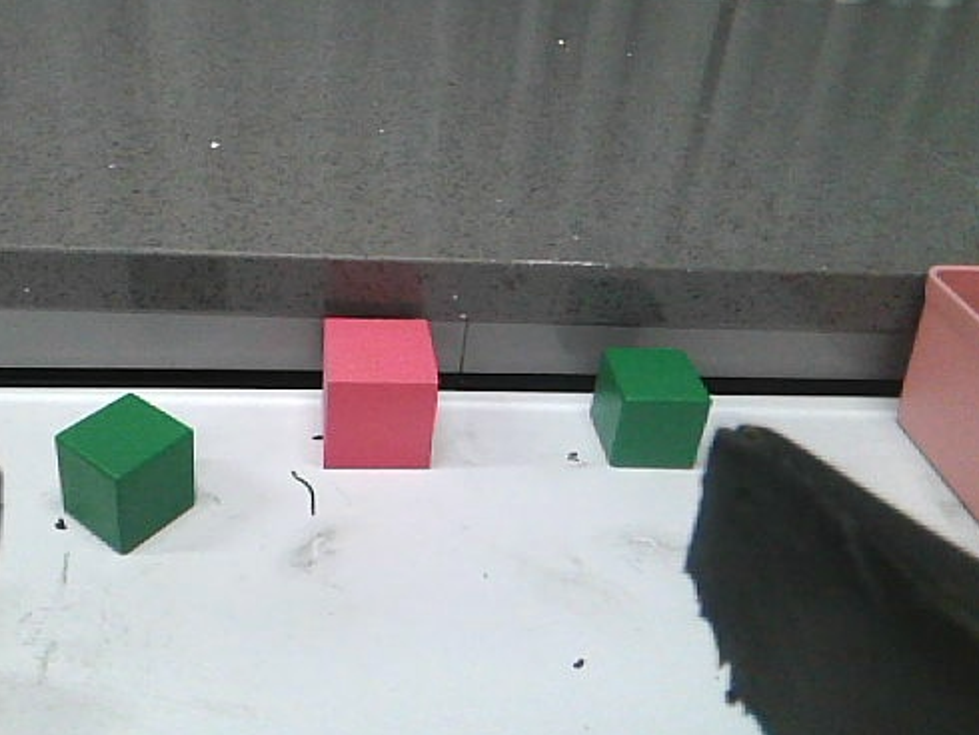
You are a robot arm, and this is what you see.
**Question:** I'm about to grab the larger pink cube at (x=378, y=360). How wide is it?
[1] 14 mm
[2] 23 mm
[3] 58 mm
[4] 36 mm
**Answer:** [3] 58 mm

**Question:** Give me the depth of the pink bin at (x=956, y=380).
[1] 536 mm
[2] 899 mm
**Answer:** [1] 536 mm

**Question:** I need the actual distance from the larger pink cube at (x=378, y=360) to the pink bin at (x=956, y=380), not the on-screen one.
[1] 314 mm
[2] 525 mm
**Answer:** [1] 314 mm

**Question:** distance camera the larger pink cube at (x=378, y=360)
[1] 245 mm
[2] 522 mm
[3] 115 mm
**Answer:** [2] 522 mm

